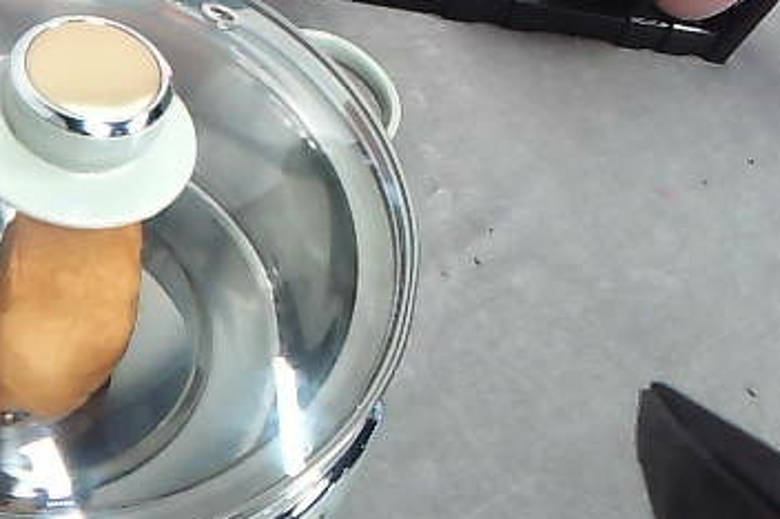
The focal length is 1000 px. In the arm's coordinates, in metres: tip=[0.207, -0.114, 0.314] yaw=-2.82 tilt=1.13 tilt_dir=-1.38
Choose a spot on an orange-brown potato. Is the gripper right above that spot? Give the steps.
Orange-brown potato: at (56, 320)
Spot straight below the gripper: below the image
Offset right in the image ~ -0.042 m
Offset up in the image ~ 0.136 m
Image right, in the arm's axes = (cos(yaw), sin(yaw)) = (cos(-2.82), sin(-2.82)) = (-0.949, -0.316)
Image up, in the arm's axes = (-sin(yaw), cos(yaw)) = (0.316, -0.949)
Move = offset right * image right + offset up * image up = -0.042 * (-0.949, -0.316) + 0.136 * (0.316, -0.949) = (0.083, -0.116) m
Target = tip + move = (0.207, -0.114) + (0.083, -0.116) = (0.290, -0.230) m
Distance to move = sqrt(0.083**2 + (-0.116)**2) = 0.143 m
Lined up (within 0.02 m)? 0.143 >= 0.02, so no
